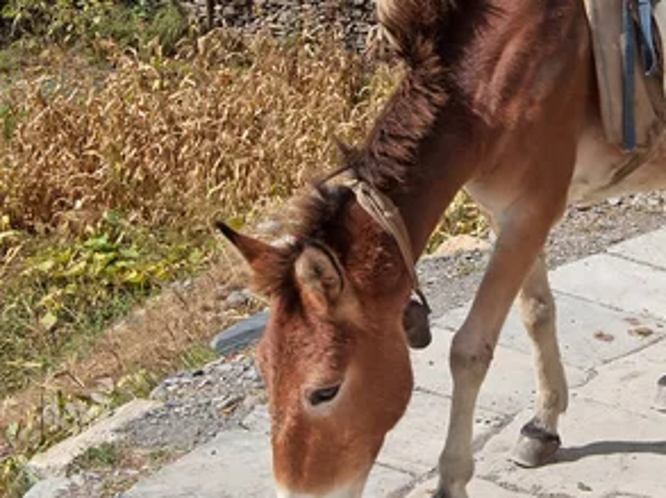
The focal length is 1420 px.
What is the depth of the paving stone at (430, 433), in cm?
417.2
